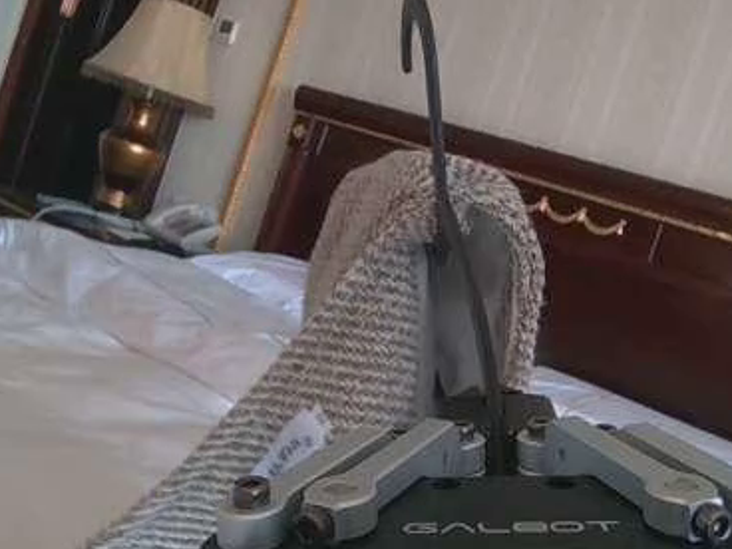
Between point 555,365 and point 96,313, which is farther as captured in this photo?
point 555,365

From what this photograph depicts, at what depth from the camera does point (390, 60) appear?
2.390 metres

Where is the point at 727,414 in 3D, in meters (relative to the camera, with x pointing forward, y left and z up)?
(1.716, -0.816, -0.318)

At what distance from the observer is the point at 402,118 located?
226.6cm

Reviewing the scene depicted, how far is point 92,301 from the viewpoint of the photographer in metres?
1.424

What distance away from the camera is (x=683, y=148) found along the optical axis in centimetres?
186.6

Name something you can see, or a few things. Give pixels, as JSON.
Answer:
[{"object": "clothes", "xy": [380, 287]}, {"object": "small white tag", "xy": [289, 442]}]

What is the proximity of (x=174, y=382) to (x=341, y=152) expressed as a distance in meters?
1.369

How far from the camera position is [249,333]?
1356 millimetres

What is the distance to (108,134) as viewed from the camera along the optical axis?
262.6cm

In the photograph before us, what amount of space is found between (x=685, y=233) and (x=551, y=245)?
339mm

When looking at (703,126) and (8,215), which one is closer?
(703,126)

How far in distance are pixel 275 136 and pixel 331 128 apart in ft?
0.921

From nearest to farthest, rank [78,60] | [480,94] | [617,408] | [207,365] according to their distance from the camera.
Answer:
1. [207,365]
2. [617,408]
3. [480,94]
4. [78,60]

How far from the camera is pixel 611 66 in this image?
1.985 meters

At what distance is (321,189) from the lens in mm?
2422

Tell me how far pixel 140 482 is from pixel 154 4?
207.9 cm

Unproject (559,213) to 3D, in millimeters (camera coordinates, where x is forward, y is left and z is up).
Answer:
(1977, -501, 156)
